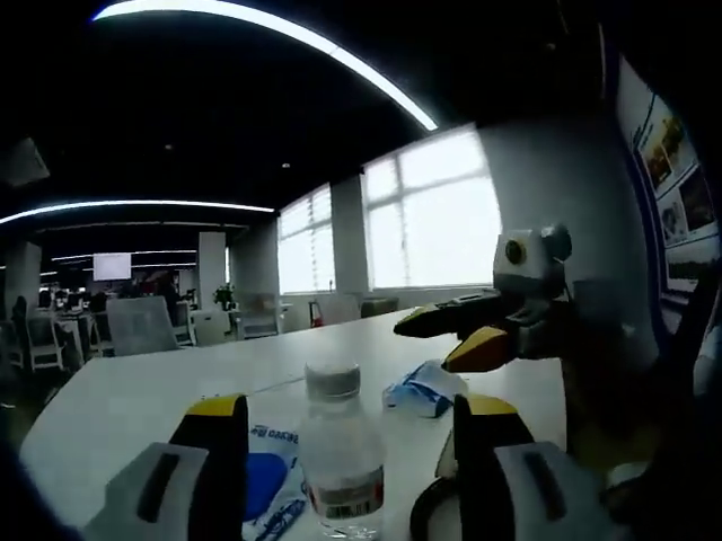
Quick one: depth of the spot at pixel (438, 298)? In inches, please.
96.9
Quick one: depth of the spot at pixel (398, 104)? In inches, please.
65.6
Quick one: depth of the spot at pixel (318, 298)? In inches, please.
78.3
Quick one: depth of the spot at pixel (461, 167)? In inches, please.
86.2
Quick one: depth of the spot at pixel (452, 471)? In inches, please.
6.5
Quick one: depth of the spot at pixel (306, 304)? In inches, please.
154.2
